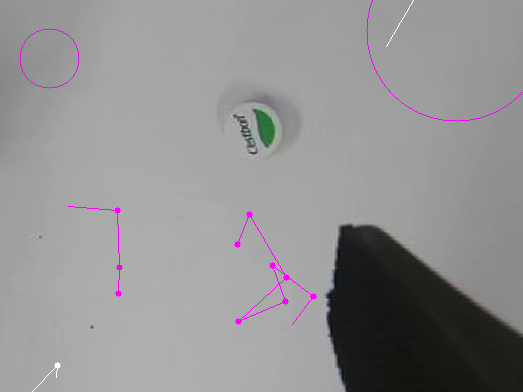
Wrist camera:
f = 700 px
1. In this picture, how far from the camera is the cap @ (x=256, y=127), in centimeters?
37.9cm
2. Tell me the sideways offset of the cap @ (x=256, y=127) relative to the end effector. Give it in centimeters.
Right: 5.8cm
